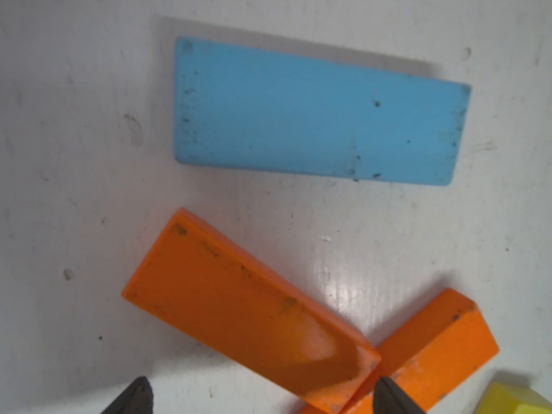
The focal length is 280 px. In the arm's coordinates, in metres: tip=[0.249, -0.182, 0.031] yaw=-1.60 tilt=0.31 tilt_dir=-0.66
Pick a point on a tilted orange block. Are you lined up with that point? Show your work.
Tilted orange block: at (242, 306)
Where the gripper would land: (249, 381)
Error right in the picture: about -0.003 m
Error up in the picture: about 0.027 m
Picture right, in the arm's axes = (cos(yaw), sin(yaw)) = (cos(-1.60), sin(-1.60)) = (-0.029, -1.000)
Picture up, in the arm's axes = (-sin(yaw), cos(yaw)) = (1.000, -0.029)
Move = error right * picture right + error up * picture up = -0.003 * (-0.029, -1.000) + 0.027 * (1.000, -0.029) = (0.027, 0.002) m
Target = tip + move = (0.249, -0.182) + (0.027, 0.002) = (0.276, -0.180) m
Length of the move = sqrt(0.027^2 + 0.002^2) = 0.027 m
Lined up (within 0.02 m)? 0.027 >= 0.02, so no
